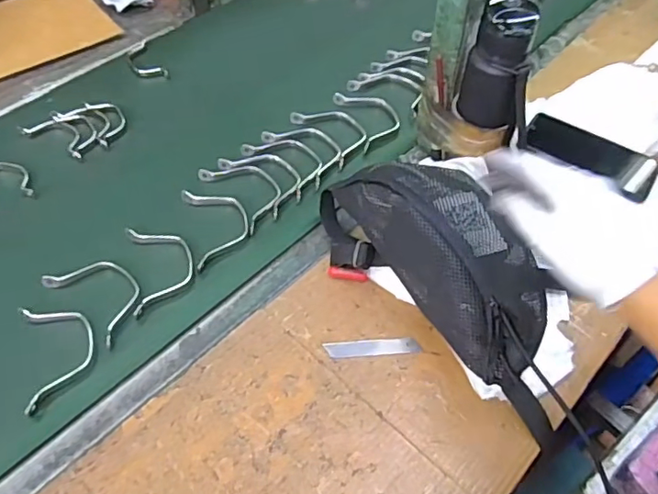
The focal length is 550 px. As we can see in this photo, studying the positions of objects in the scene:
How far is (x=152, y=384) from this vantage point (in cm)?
57.5

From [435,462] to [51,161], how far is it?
626mm

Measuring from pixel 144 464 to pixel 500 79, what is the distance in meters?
0.548

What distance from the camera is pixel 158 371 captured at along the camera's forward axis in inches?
22.94

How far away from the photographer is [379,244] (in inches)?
24.64

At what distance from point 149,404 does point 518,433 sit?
0.374m

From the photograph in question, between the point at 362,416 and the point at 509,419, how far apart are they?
0.149 metres

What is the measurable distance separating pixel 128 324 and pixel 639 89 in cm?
73.5

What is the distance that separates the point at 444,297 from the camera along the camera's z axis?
55.5 cm

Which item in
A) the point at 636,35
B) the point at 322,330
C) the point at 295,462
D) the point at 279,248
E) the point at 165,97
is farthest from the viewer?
the point at 636,35

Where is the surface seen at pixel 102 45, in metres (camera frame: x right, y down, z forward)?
(-0.384, -0.341, 0.931)

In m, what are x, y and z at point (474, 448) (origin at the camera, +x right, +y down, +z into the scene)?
(0.143, 0.197, 0.538)

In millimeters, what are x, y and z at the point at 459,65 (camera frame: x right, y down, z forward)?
(154, -214, 649)

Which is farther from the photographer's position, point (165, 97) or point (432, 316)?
point (165, 97)

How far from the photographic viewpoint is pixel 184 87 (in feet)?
2.853

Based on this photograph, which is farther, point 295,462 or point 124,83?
point 124,83

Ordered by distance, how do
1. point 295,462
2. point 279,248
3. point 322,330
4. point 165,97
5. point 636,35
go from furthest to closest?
1. point 636,35
2. point 165,97
3. point 279,248
4. point 322,330
5. point 295,462

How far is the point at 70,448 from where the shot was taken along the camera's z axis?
0.532 m

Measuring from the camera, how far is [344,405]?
0.565 m

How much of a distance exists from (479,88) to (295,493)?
477 mm

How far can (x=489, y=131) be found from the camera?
65.9cm

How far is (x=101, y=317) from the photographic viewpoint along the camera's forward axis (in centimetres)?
60.5

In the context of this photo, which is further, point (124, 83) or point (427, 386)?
point (124, 83)
